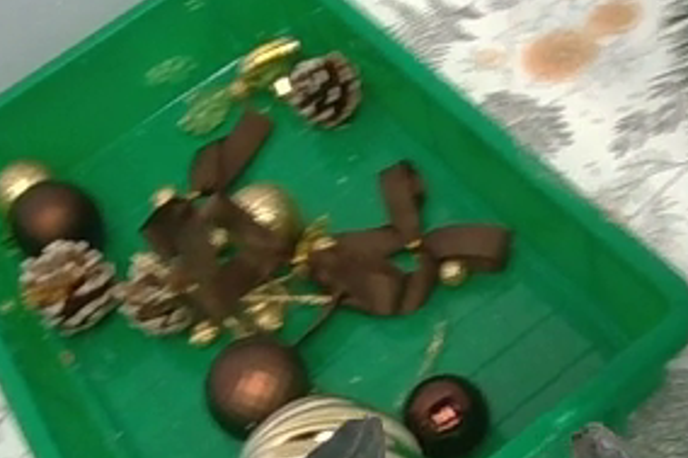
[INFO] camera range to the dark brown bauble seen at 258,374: 16in
